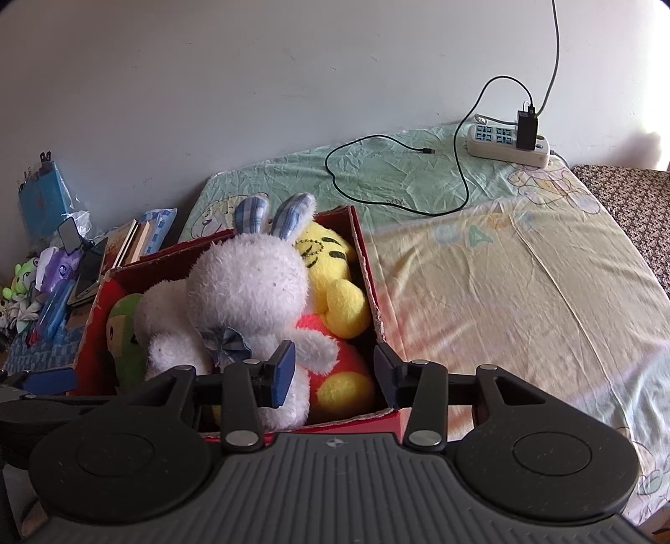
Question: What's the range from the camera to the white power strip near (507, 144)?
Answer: 19.1 inches.

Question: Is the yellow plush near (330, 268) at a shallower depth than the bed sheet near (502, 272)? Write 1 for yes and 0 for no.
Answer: 1

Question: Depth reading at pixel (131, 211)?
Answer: 28.7 inches.

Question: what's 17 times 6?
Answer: 17 times 6 is 102.

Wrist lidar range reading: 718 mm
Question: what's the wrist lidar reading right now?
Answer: The wrist lidar reads 718 mm.

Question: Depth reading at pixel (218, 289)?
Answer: 6.2 inches.

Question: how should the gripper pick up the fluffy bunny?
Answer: Gently, around the body, not the ears.

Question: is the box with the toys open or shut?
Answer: It's open at the top.

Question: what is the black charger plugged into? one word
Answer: Strip

